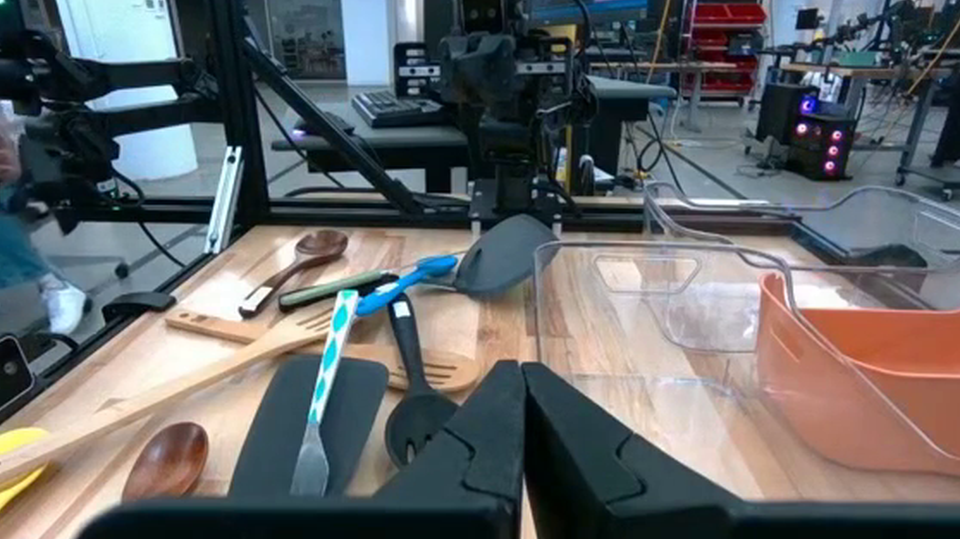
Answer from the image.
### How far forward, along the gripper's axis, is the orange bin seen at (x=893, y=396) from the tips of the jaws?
16.8 cm

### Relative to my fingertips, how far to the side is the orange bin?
22.1 cm to the right

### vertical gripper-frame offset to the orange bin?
10.7 cm down

